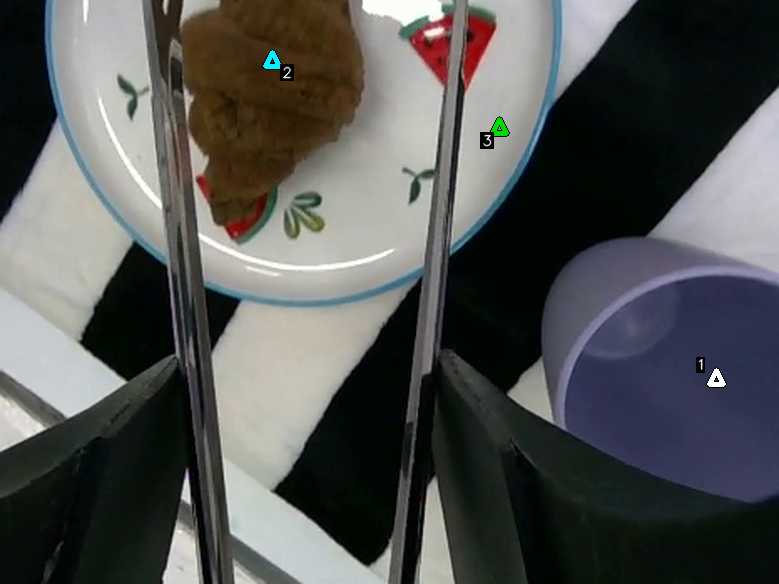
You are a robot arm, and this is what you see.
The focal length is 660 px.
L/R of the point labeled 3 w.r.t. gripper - right
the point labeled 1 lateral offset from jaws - 13.6 cm right
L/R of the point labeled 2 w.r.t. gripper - left
